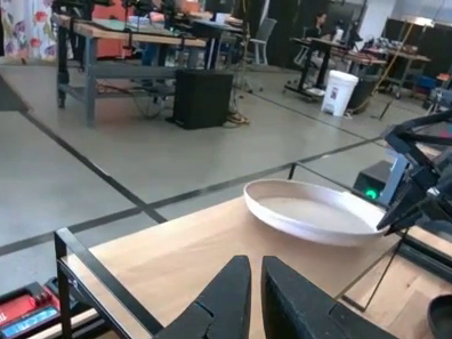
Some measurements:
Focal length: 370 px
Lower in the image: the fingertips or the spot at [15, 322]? the spot at [15, 322]
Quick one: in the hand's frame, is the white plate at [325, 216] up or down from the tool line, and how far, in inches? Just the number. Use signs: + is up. -5.4
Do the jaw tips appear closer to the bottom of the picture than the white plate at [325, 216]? yes
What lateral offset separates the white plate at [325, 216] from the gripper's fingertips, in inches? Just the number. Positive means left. -5.3
